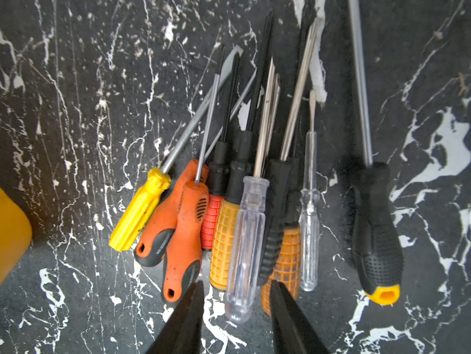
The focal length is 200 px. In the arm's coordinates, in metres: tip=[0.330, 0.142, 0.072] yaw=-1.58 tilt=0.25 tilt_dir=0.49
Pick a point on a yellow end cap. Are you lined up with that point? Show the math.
Yellow end cap: pixel (385, 296)
Spot straight below the gripper: (242, 273)
Offset right in the picture ~ 0.090 m
Offset up in the picture ~ -0.026 m
Picture right, in the arm's axes = (cos(yaw), sin(yaw)) = (cos(-1.58), sin(-1.58)) = (-0.009, -1.000)
Picture up, in the arm's axes = (-sin(yaw), cos(yaw)) = (1.000, -0.009)
Move = offset right * picture right + offset up * picture up = 0.090 * (-0.009, -1.000) + (-0.026) * (1.000, -0.009) = (-0.027, -0.090) m
New position = tip + move = (0.330, 0.142) + (-0.027, -0.090) = (0.303, 0.052) m
Distance to move = sqrt((-0.027)**2 + (-0.090)**2) = 0.094 m
Lined up (within 0.02 m)? 0.094 >= 0.02, so no
